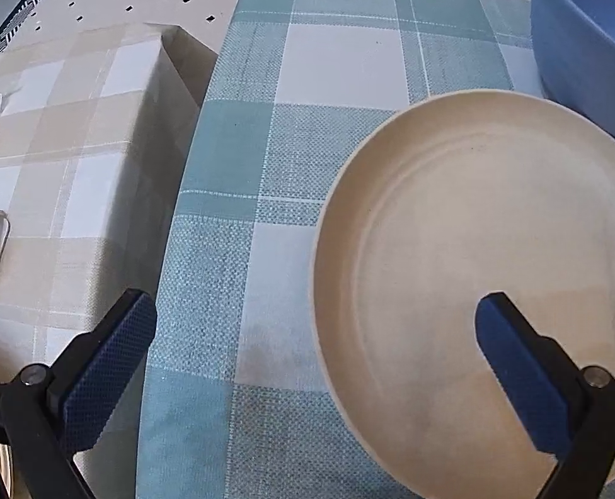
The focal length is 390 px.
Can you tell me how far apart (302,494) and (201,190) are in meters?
0.182

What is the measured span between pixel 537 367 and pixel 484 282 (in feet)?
0.437

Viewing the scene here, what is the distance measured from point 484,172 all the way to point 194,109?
1.464 ft

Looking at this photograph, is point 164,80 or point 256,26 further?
point 164,80

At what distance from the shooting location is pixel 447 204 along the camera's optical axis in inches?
8.54

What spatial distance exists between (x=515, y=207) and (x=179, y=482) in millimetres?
248

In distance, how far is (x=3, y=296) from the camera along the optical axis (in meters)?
0.310

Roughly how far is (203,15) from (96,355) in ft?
4.427

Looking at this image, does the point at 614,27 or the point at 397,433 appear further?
the point at 614,27

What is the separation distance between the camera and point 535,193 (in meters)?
0.217

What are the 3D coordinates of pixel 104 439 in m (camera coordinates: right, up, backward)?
(-0.185, -0.186, -0.292)

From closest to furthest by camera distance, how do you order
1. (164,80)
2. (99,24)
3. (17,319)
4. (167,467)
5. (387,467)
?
(387,467) → (167,467) → (17,319) → (164,80) → (99,24)

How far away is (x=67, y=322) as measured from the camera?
30.4 centimetres

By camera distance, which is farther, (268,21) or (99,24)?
(99,24)

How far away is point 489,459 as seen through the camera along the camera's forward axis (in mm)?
159

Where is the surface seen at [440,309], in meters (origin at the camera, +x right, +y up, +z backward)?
(0.070, -0.034, -0.196)

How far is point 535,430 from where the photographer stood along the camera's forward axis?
0.072 metres

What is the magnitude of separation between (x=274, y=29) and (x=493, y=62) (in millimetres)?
187

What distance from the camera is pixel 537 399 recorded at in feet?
0.240

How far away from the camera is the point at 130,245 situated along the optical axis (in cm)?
37.8

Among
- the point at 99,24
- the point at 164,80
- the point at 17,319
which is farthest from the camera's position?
the point at 99,24

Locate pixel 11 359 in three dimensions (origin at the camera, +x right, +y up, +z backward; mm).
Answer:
(-288, -125, -287)

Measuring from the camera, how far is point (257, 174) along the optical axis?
230mm
